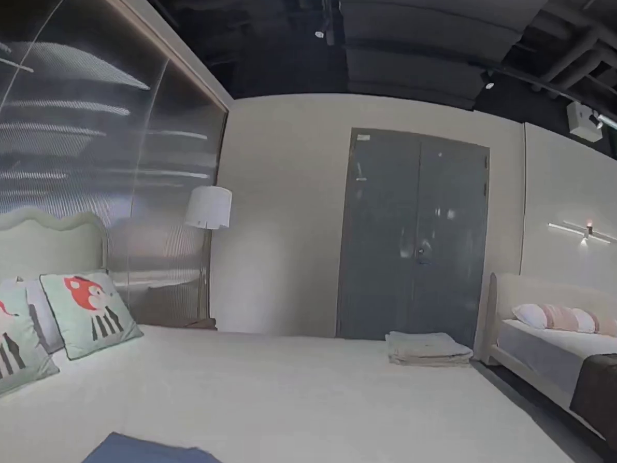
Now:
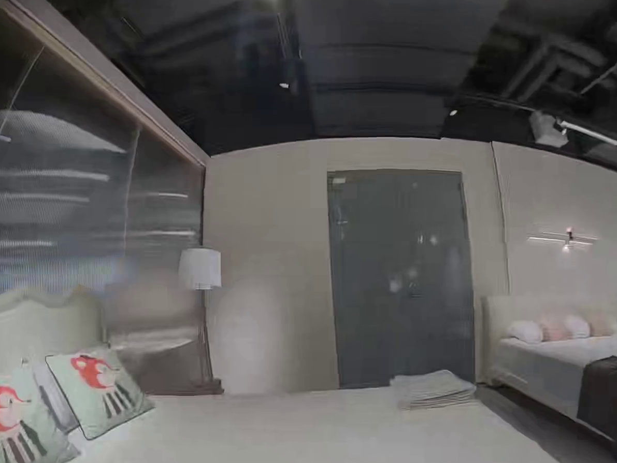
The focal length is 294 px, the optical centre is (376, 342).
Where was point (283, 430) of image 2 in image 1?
[268, 368]
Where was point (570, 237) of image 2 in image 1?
[589, 231]
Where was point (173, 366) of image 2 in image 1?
[171, 304]
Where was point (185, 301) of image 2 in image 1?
[191, 241]
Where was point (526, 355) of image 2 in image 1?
[528, 339]
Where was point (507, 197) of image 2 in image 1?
[532, 180]
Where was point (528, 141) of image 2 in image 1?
[562, 130]
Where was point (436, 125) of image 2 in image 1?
[470, 97]
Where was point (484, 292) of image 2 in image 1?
[495, 269]
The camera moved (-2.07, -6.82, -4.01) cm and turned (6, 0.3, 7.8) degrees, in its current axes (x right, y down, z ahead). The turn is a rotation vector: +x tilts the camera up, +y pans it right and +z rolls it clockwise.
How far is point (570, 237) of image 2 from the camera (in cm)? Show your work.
Match in image 1: (589, 231)
Lens distortion: too large to triangulate
Depth ≈ 293.7 cm
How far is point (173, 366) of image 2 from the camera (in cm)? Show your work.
Match in image 1: (171, 304)
Lens distortion: too large to triangulate
Depth ≈ 207.5 cm
